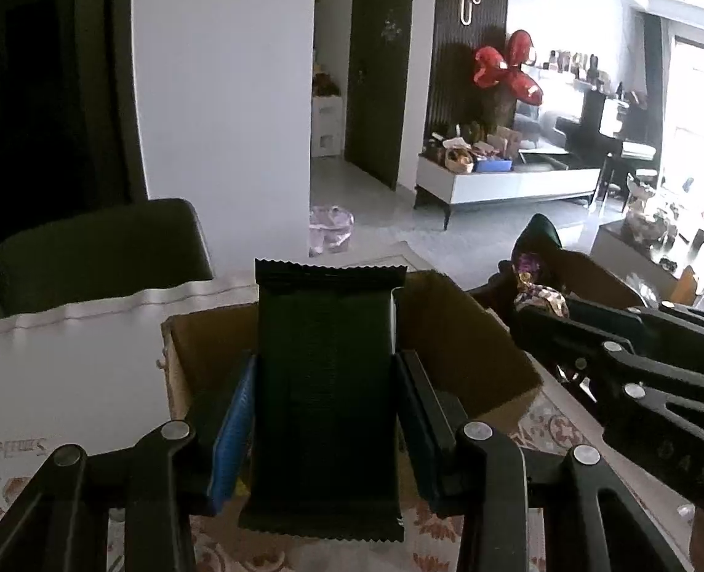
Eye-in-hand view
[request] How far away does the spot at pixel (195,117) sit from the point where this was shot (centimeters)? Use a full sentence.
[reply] The distance from the camera to the spot at pixel (195,117) is 105.2cm.
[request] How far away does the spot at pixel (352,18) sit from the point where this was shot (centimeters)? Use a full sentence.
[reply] The distance from the camera to the spot at pixel (352,18) is 275.9cm.
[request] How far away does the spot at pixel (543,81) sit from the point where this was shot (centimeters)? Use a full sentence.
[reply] The distance from the camera to the spot at pixel (543,81) is 242.2cm.
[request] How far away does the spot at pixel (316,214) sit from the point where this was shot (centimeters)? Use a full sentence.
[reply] The distance from the camera to the spot at pixel (316,214) is 187.1cm.
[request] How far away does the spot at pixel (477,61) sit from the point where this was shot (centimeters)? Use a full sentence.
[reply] The distance from the camera to the spot at pixel (477,61) is 212.5cm.
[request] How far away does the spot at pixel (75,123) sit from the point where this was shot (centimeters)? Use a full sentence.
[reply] The distance from the camera to the spot at pixel (75,123) is 97.9cm.
